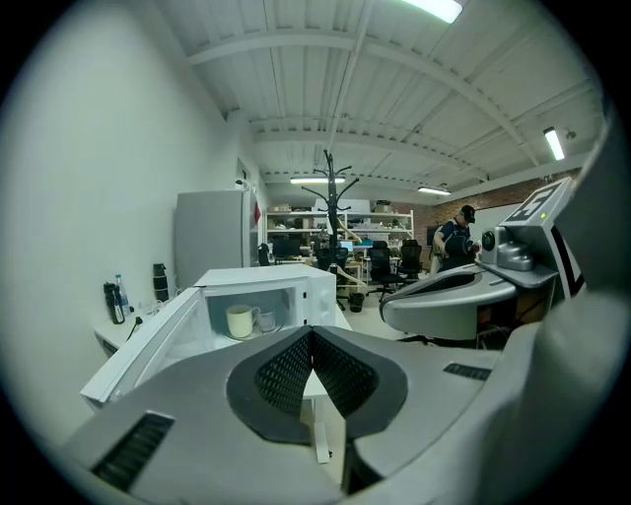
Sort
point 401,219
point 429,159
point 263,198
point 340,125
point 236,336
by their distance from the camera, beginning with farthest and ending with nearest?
point 401,219 > point 263,198 > point 429,159 > point 340,125 > point 236,336

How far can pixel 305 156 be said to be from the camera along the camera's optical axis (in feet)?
9.37

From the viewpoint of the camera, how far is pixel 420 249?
3.24 m

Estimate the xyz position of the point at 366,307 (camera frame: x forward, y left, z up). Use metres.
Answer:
(2.449, -0.948, -1.037)

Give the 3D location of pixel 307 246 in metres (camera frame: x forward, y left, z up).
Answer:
(3.617, 0.135, 0.066)

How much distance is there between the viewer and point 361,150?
258.5cm

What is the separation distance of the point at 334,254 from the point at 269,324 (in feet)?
2.03

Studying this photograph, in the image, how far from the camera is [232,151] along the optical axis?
1426 millimetres

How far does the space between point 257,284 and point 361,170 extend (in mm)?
3989

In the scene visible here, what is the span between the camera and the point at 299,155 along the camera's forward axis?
9.231 feet

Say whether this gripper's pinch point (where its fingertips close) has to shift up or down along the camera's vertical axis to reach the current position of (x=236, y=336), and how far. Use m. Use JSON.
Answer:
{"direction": "down", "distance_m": 0.241}

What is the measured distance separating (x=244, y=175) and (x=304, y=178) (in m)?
1.64

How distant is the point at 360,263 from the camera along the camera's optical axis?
8.811ft

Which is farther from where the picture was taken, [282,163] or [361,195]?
[361,195]

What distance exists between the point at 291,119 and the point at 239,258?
219.9 cm

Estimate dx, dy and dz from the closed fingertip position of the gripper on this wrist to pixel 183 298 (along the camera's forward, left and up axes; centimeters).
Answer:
(13.8, 28.0, -5.2)

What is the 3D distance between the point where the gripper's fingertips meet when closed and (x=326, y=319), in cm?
42.4

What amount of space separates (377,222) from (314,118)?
10.605 ft

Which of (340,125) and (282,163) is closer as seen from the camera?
(340,125)

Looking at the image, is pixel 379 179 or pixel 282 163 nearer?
pixel 282 163

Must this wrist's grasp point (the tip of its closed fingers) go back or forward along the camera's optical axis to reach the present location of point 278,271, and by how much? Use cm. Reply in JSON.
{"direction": "forward", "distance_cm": 44.7}

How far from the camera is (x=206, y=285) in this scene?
0.35 metres

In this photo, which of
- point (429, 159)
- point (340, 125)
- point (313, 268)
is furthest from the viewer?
point (429, 159)

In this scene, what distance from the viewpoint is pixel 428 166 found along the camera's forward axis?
2835 millimetres

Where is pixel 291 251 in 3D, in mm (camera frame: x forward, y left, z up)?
(3303, 477, -51)

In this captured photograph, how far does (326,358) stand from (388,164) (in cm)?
406.9

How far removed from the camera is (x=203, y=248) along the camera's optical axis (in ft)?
2.84
